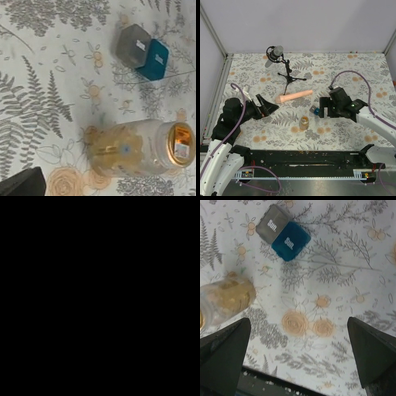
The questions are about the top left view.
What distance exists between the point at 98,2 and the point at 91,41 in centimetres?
4.5

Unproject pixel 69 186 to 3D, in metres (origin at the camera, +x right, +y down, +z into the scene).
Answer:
(-0.024, 0.080, 0.361)

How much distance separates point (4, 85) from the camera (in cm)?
34.0

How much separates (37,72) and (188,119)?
0.683 ft

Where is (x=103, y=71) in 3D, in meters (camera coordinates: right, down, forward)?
(0.007, -0.026, 0.408)

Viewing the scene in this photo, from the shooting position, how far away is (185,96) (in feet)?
1.59

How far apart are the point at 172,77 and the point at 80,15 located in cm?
13.9

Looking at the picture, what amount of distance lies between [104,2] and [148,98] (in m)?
0.11

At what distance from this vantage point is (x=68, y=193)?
359 mm

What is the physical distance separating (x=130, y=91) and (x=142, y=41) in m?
0.06

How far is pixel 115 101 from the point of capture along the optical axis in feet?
1.35

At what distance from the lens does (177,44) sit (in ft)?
1.61

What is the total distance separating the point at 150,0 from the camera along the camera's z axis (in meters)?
0.47

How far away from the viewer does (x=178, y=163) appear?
1.038 ft

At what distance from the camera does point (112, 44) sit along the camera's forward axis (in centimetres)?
42.2

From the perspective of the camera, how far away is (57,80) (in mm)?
372

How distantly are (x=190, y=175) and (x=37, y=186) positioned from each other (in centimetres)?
35.6

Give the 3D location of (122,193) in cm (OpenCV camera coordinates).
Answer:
(2.5, 9.7, 39.7)
